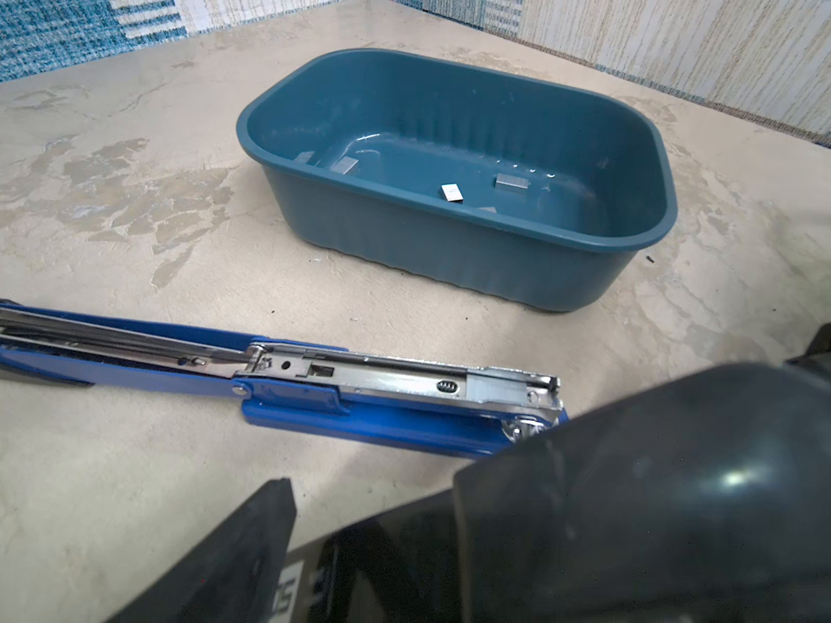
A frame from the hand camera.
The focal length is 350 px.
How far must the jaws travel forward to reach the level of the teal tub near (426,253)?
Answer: It's 0.127 meters.
